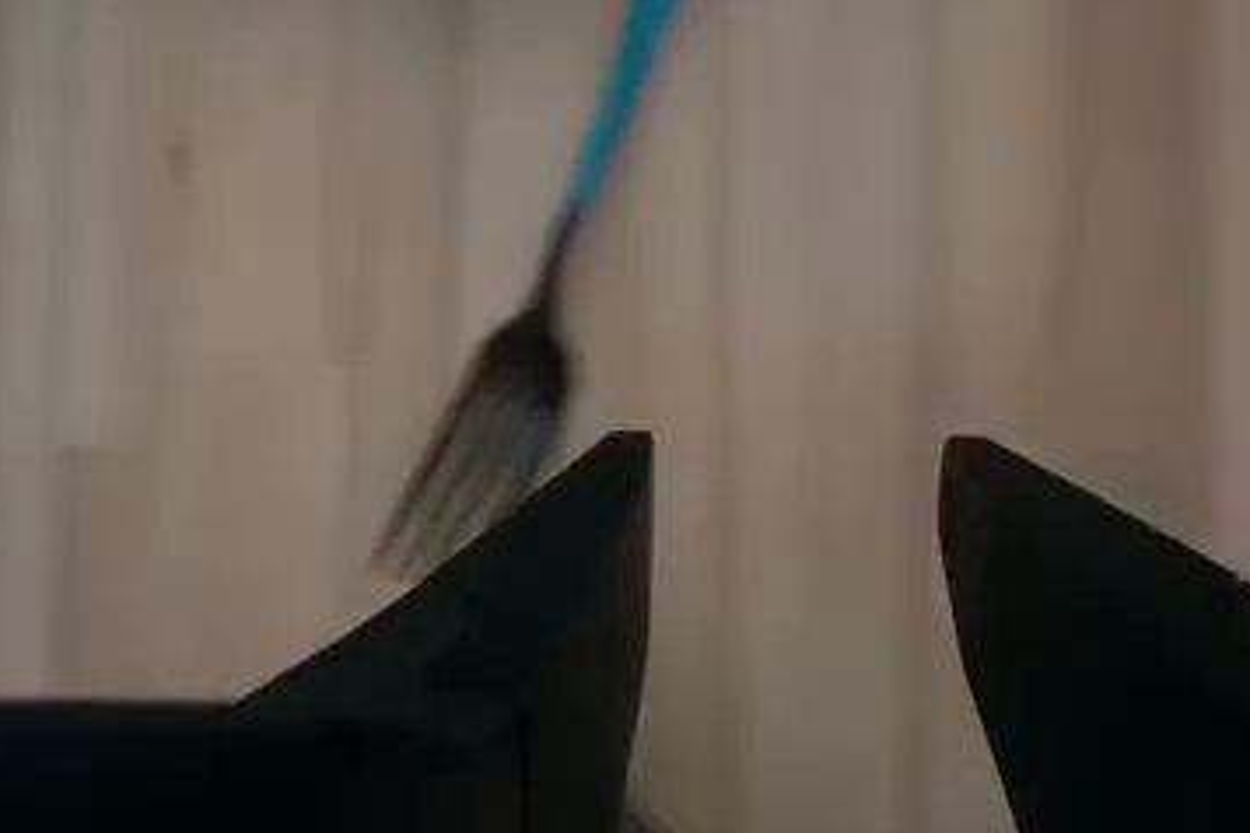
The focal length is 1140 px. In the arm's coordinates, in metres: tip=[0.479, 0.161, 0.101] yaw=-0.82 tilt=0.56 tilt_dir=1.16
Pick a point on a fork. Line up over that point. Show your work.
Fork: at (491, 442)
Going straight down, the gripper lands at: (906, 493)
Gap right in the image ~ -0.078 m
Gap up in the image ~ 0.010 m
Image right, in the arm's axes = (cos(yaw), sin(yaw)) = (cos(-0.82), sin(-0.82)) = (0.682, -0.731)
Image up, in the arm's axes = (-sin(yaw), cos(yaw)) = (0.731, 0.682)
Move = gap right * image right + gap up * image up = -0.078 * (0.682, -0.731) + 0.010 * (0.731, 0.682) = (-0.046, 0.064) m
Goal = tip + move = (0.479, 0.161) + (-0.046, 0.064) = (0.433, 0.225) m
Distance to move = sqrt((-0.046)**2 + 0.064**2) = 0.079 m
Lined up already (within 0.02 m)? 0.079 >= 0.02, so no
